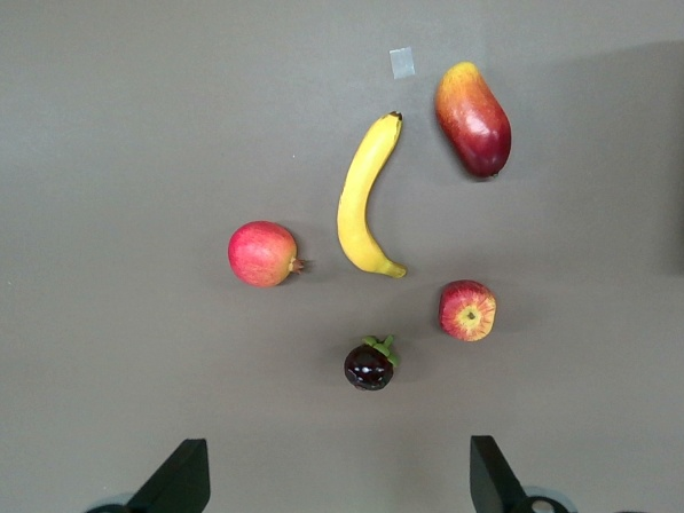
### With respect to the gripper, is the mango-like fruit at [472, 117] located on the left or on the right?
right

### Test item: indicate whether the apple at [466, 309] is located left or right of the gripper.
right

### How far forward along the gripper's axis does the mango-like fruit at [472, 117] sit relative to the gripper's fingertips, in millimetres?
310 millimetres

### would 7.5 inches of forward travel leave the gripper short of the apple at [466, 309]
yes

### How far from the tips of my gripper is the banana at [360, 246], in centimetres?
36.6 centimetres

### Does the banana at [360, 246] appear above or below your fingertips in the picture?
above

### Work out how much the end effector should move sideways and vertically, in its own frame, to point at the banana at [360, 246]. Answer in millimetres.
left 2 millimetres, up 69 millimetres

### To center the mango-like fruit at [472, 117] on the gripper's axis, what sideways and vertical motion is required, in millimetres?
right 115 millimetres, up 203 millimetres

